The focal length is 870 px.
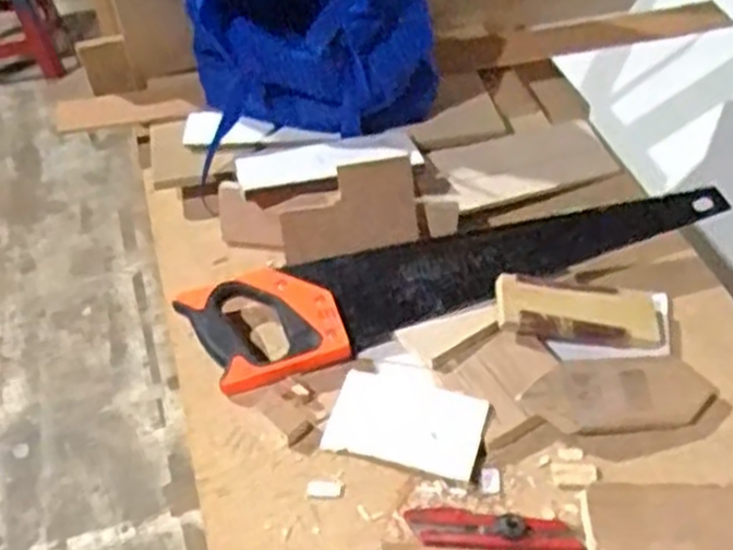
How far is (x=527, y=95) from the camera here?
3.279 feet

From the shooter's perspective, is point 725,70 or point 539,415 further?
point 725,70

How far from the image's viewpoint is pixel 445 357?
30.04 inches

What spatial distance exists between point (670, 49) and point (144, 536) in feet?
3.904

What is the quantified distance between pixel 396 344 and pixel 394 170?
0.162 metres

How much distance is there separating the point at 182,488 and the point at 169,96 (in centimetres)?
82.6

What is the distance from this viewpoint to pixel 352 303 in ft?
2.651

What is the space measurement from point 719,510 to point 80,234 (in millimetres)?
1578

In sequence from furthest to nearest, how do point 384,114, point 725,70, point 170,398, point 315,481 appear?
point 170,398
point 725,70
point 384,114
point 315,481

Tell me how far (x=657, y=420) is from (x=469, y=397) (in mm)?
156

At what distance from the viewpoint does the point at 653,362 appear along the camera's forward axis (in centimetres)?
75.7

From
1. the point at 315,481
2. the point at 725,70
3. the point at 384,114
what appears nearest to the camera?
the point at 315,481

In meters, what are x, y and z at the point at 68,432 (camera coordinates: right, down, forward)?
(-0.580, 0.306, 1.671)

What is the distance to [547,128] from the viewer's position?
970 millimetres

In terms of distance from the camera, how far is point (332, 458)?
73.0 centimetres

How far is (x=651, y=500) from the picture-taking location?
67.7 centimetres

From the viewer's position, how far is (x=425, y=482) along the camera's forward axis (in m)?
0.707

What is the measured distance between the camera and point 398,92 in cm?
89.5

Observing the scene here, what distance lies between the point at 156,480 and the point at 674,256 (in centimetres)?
107.1

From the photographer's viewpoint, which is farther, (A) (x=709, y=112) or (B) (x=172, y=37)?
(A) (x=709, y=112)

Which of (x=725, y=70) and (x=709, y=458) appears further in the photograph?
(x=725, y=70)

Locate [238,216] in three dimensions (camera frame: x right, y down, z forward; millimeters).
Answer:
(-129, -59, 871)

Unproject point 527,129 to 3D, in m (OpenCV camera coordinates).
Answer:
(0.178, -0.161, 0.962)
